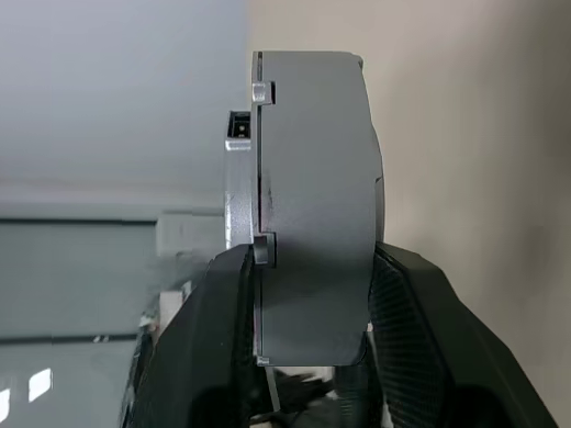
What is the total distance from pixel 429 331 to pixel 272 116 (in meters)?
0.055

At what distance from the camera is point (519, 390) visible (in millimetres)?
65

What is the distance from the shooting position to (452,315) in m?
0.071

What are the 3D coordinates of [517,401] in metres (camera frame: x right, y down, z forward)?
(0.033, 0.027, 0.063)

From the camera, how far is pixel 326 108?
0.327 feet

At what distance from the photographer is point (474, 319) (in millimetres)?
71

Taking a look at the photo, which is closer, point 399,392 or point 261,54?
point 399,392

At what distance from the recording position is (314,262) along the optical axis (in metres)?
0.091

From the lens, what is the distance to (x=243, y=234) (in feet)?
0.330

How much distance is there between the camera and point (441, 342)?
0.066 metres

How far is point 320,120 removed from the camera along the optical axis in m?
0.098

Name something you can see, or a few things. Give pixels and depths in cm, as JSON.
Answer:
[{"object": "housing", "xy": [313, 198], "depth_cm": 9.1}]

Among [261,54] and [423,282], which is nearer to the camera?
[423,282]

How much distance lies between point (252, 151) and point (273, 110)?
0.039 ft

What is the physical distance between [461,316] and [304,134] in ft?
0.159

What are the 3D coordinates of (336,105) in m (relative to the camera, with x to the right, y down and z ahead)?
(0.012, -0.025, 0.100)
